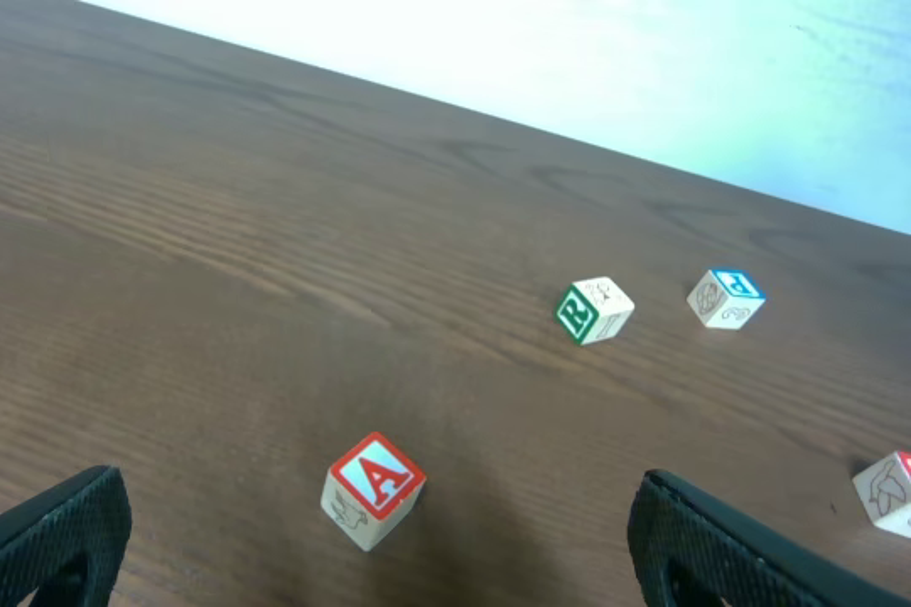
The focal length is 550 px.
Query: Would a 9 cm advance of the TCP along its approach vector fall short of the wooden letter block at <883, 483>? Yes or no?
Result: yes
Query: Give the horizontal offset in the image from the fingertips to the wooden letter block at <883, 483>. I need it in centimetres. Number only. Count right as positive.
Result: 26.7
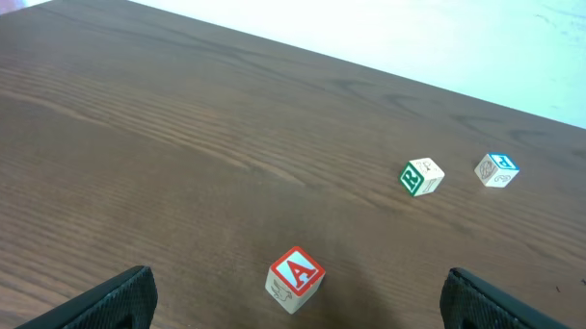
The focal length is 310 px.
Query: Would a 60 cm advance of the TCP along its approach vector fall short of the wooden letter block at <496, 169>? Yes or no?
Result: no
Query: Give the horizontal offset in the image from the fingertips to the wooden letter block at <496, 169>. I need it in centimetres. Number only. Use signs: + is right.
Result: 23.5
